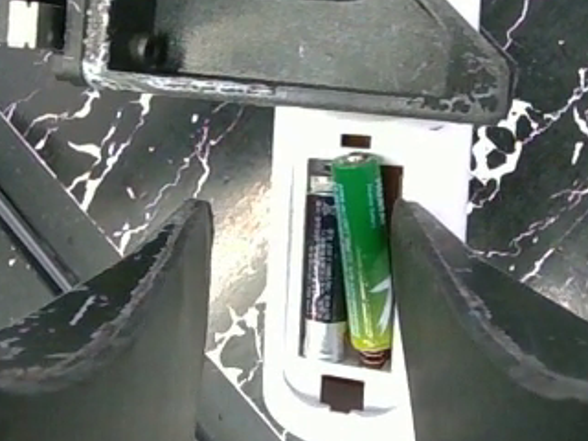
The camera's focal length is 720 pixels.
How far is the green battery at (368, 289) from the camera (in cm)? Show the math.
Physical span ≈ 4.6 cm
Edge pixels: (354, 155), (377, 365)
Span in the image = √((377 - 354)² + (365 - 155)²) = 211 px
Depth = focal length × physical span / span in the image = 720 × 4.6 / 211 = 15.7 cm
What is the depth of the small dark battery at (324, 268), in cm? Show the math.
Physical span ≈ 4.3 cm
Edge pixels: (324, 160), (324, 359)
Span in the image = 359 - 160 = 199 px
Depth = focal length × physical span / span in the image = 720 × 4.3 / 199 = 15.6 cm
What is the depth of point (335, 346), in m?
0.156
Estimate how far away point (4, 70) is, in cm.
43.1
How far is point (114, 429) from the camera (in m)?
0.076
